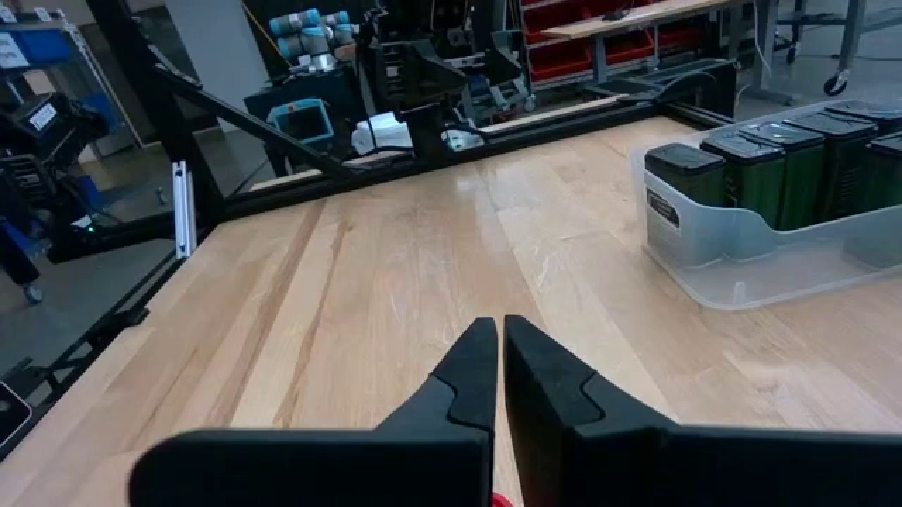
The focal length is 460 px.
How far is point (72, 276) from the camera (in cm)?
333.7
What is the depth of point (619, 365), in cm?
28.9
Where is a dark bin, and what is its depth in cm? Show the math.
Position in the image: (681, 164)
Endpoints: (646, 158), (722, 184)
Size in the image = sqrt((722 - 646)**2 + (184 - 158)**2) = 80 px
Physical size ~ 5.8 cm
Distance from the camera = focal length * physical size / size in the image = 460 * 5.8 / 80 = 33.4 cm
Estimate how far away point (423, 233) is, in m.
0.526
